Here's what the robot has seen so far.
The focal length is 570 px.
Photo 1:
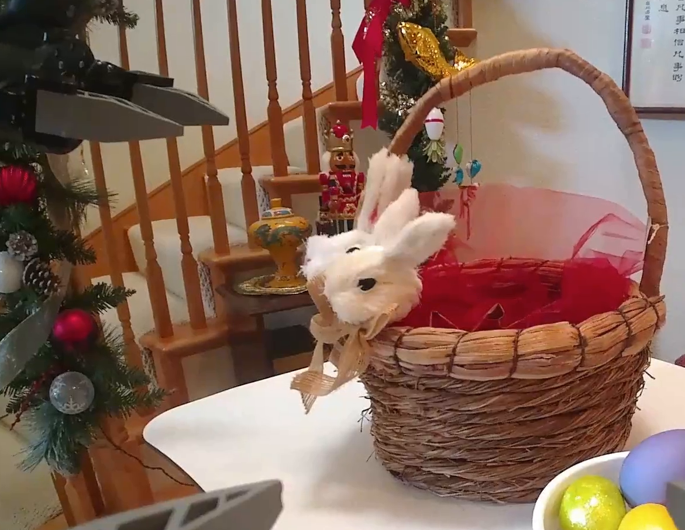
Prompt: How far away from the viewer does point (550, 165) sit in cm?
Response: 159.2 cm

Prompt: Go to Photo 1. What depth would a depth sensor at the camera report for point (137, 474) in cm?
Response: 134.2 cm

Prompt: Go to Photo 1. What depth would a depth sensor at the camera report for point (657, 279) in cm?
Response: 36.3 cm

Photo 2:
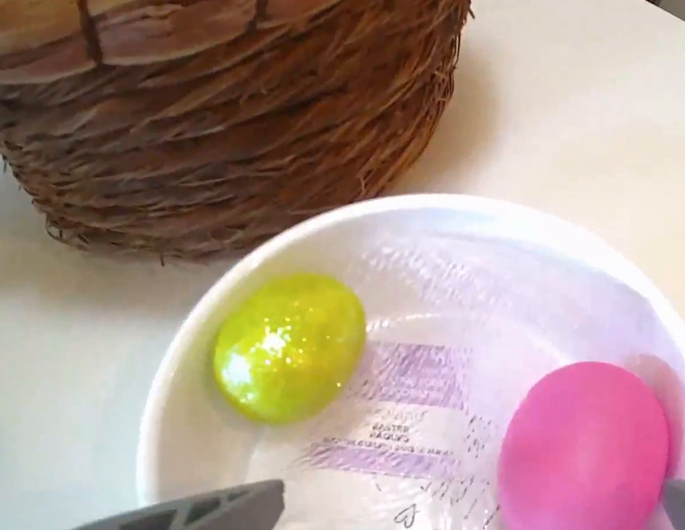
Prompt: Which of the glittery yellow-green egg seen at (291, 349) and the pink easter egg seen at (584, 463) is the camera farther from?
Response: the glittery yellow-green egg

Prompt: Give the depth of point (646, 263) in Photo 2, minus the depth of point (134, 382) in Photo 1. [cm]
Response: -93.8 cm

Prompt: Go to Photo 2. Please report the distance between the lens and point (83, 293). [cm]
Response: 24.1 cm

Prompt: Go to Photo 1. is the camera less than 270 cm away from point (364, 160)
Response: yes

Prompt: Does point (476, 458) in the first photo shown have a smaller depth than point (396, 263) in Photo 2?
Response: no

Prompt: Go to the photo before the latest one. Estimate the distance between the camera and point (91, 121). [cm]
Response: 35.5 cm

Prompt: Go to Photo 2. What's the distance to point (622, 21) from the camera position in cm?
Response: 31.6 cm

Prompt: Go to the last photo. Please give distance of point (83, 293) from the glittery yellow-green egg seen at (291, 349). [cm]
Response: 13.2 cm

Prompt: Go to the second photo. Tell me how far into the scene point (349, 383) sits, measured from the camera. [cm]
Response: 17.7 cm

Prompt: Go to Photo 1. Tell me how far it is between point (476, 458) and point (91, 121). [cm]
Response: 30.4 cm

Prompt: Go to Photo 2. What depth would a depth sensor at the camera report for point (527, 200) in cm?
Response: 23.8 cm

